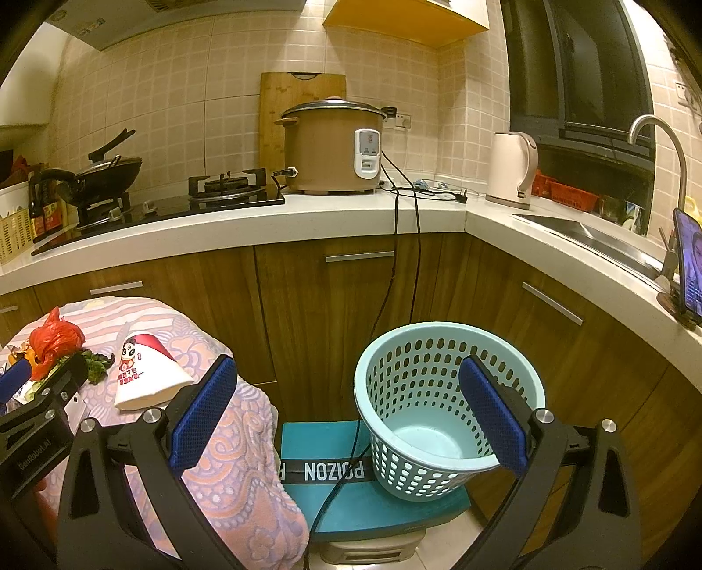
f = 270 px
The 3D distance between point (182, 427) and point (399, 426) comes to 52.9 cm.
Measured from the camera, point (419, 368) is 46.3 cm away.
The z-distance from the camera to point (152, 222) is 42.0 cm.
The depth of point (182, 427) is 6.2 cm.
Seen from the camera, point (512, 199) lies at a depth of 68.8 cm.
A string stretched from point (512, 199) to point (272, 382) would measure 84.8 cm.
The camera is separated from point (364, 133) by 55.4 cm.
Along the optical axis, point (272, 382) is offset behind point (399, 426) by 10.1 cm.
